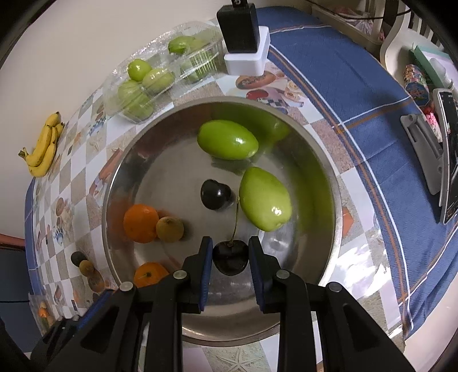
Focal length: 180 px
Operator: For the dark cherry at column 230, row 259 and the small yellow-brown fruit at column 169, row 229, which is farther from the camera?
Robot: small yellow-brown fruit
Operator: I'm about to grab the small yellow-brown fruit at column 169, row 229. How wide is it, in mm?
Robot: 27
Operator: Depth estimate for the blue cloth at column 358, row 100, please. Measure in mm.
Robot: 150
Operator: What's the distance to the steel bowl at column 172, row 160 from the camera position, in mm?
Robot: 190
